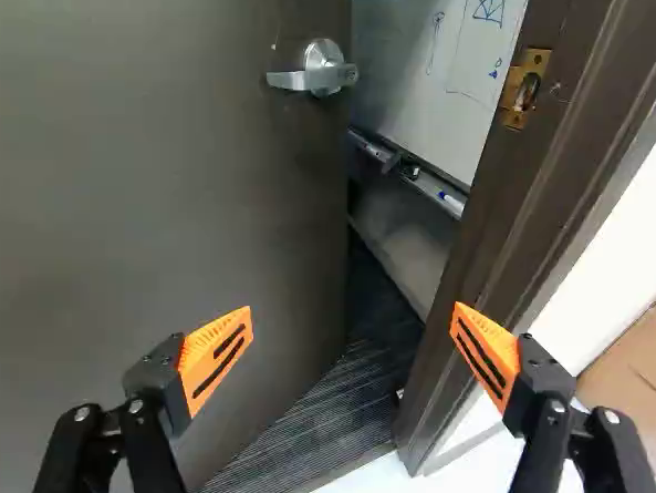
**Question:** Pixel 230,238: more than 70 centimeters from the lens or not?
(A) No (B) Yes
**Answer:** A

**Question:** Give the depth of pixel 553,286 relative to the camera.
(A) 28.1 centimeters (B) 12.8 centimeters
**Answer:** A

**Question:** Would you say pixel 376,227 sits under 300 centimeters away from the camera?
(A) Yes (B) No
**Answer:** A

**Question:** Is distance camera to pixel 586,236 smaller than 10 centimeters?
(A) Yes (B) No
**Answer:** B

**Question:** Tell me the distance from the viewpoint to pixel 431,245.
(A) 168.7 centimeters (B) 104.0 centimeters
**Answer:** B

